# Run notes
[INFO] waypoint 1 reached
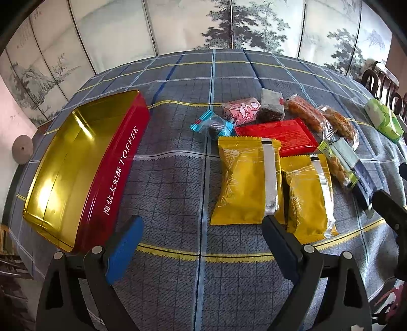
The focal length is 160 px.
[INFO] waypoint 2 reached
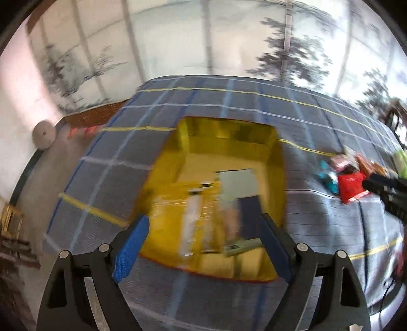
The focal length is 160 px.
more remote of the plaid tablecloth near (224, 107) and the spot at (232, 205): the plaid tablecloth near (224, 107)
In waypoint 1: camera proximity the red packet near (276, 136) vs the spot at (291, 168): the spot at (291, 168)
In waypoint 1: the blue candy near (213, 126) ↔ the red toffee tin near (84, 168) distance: 210 mm
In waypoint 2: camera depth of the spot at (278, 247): 73 mm
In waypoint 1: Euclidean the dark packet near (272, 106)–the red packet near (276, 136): 50 mm
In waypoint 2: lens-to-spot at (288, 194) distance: 220 mm
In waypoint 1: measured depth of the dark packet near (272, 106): 191 mm
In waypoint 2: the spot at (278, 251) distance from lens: 73 mm
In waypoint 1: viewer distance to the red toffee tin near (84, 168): 201 mm
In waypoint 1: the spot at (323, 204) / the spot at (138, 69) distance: 557 mm
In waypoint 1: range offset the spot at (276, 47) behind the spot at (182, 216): 541 mm
